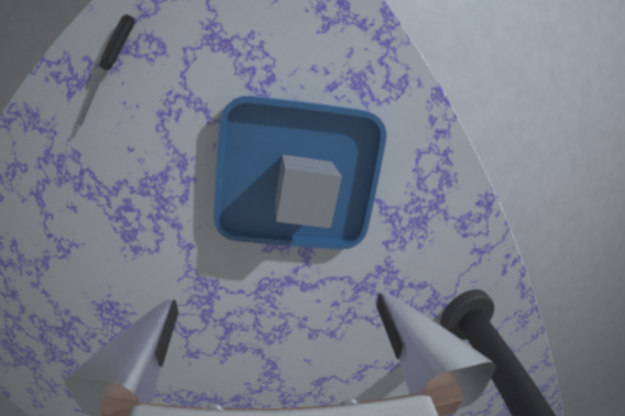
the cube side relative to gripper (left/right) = right
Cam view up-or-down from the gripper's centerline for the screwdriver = up
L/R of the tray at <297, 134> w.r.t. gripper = right
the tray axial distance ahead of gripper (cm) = 26.1
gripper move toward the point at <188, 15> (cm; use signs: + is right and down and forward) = [-8.6, -13.9, 26.8]
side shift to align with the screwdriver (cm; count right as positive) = -16.9
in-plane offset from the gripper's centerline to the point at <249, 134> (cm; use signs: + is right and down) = [-2.5, -1.0]
